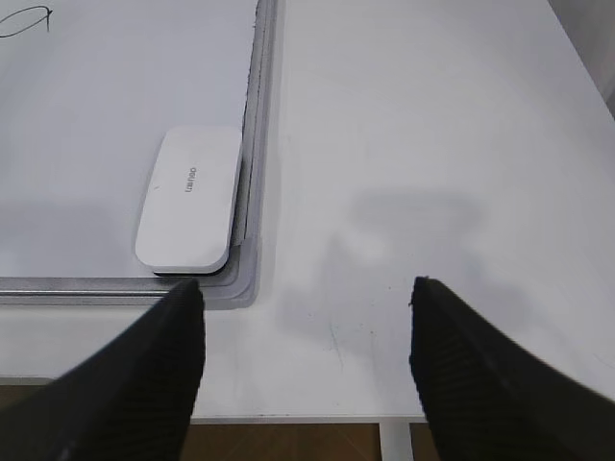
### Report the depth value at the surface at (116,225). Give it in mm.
It's roughly 356 mm from the lens.

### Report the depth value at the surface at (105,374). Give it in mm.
It's roughly 78 mm from the lens.

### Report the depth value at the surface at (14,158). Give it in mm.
It's roughly 395 mm from the lens.

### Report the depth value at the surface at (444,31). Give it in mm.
It's roughly 501 mm from the lens.

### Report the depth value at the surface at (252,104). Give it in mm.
It's roughly 430 mm from the lens.

